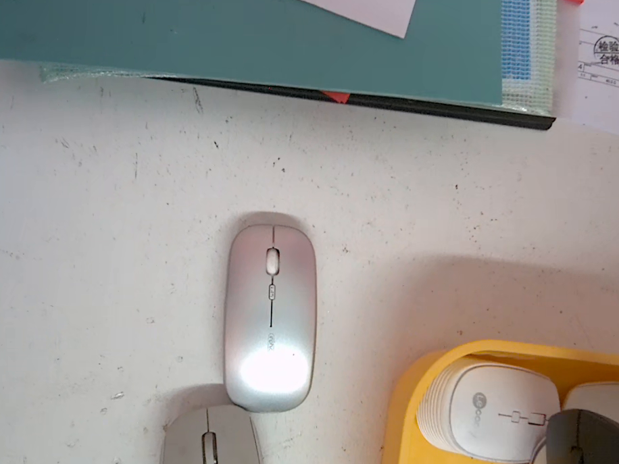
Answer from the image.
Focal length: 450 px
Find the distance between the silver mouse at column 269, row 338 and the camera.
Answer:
27.4 cm
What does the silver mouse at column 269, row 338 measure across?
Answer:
5.5 cm
